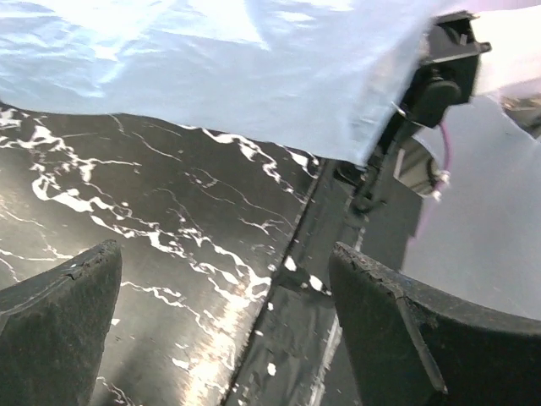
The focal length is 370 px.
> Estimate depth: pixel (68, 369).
9.4 cm
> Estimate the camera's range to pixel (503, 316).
8.0 cm
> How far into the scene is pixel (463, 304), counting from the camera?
9.0 cm
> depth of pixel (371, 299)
10.9 cm
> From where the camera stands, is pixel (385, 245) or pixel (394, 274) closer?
pixel (394, 274)
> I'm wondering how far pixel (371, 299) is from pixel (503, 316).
3.5 cm
